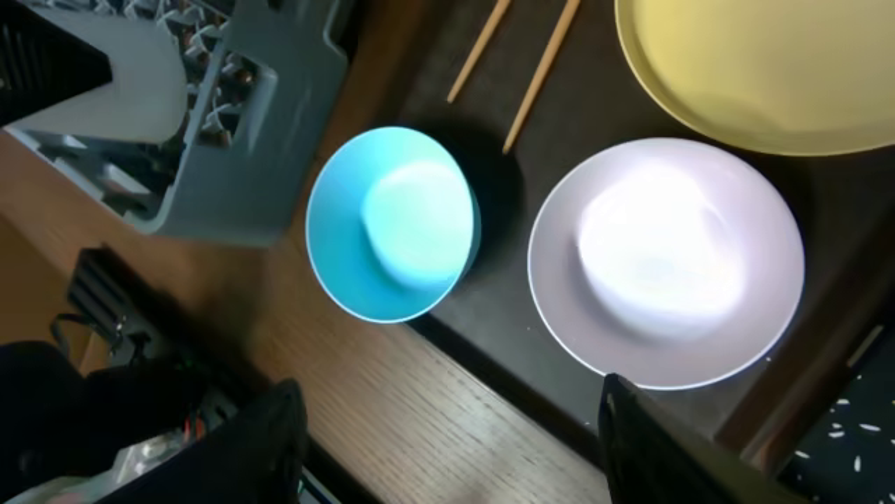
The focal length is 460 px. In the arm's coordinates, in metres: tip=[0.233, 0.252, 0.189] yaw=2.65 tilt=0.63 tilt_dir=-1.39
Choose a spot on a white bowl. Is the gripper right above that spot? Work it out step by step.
White bowl: at (666, 254)
Spot straight below the gripper: (569, 331)
Offset right in the picture: about 0.047 m
Offset up in the picture: about 0.041 m
Picture right, in the arm's axes = (cos(yaw), sin(yaw)) = (cos(2.65), sin(2.65)) = (-0.882, 0.472)
Picture up, in the arm's axes = (-sin(yaw), cos(yaw)) = (-0.472, -0.882)
Move = offset right * picture right + offset up * picture up = 0.047 * (-0.882, 0.472) + 0.041 * (-0.472, -0.882) = (-0.061, -0.014) m
Target = tip + move = (0.233, 0.252) + (-0.061, -0.014) = (0.172, 0.238) m
Length of the move = sqrt((-0.061)^2 + (-0.014)^2) = 0.063 m
Lined up (within 0.02 m)? 0.063 >= 0.02, so no
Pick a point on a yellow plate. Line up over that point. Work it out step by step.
Yellow plate: at (769, 70)
Spot straight below the gripper: (569, 331)
Offset right in the picture: about 0.098 m
Offset up in the picture: about 0.137 m
Picture right, in the arm's axes = (cos(yaw), sin(yaw)) = (cos(2.65), sin(2.65)) = (-0.882, 0.472)
Picture up, in the arm's axes = (-sin(yaw), cos(yaw)) = (-0.472, -0.882)
Move = offset right * picture right + offset up * picture up = 0.098 * (-0.882, 0.472) + 0.137 * (-0.472, -0.882) = (-0.151, -0.075) m
Target = tip + move = (0.233, 0.252) + (-0.151, -0.075) = (0.082, 0.177) m
Length of the move = sqrt((-0.151)^2 + (-0.075)^2) = 0.169 m
Lined up to begin with (within 0.02 m)? 0.169 >= 0.02, so no
